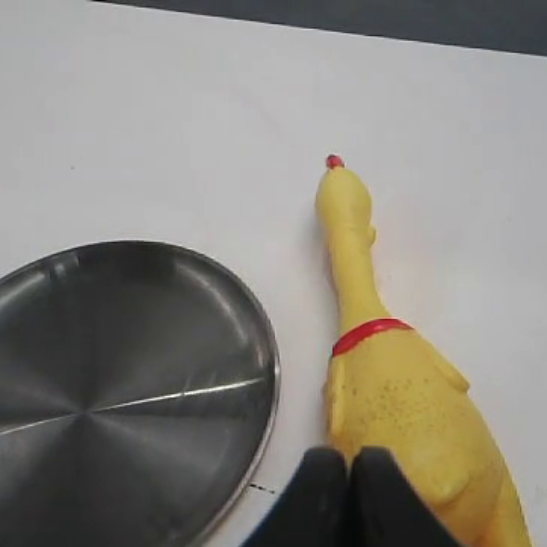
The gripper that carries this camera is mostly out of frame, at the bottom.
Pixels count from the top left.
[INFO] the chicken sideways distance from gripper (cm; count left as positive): -3.4
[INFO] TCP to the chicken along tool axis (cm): 23.9
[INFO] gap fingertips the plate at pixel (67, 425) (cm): 39.7
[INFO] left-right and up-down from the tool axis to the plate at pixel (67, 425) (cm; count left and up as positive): [16.9, -14.8]
